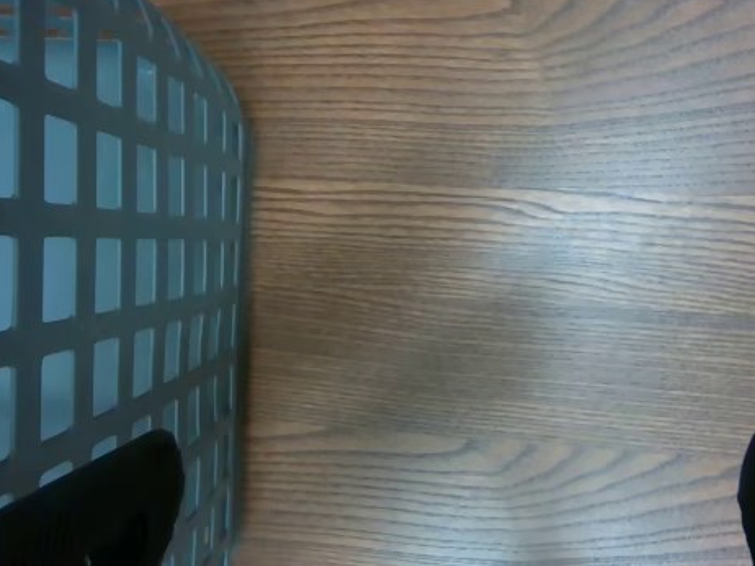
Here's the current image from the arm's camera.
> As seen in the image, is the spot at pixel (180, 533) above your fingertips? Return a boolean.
False
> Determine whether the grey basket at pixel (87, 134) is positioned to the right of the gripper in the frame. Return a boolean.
False
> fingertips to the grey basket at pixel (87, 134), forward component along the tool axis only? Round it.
Approx. 12cm
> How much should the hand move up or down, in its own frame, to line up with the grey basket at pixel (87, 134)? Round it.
Up by 3cm
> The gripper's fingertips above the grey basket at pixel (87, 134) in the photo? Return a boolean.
False
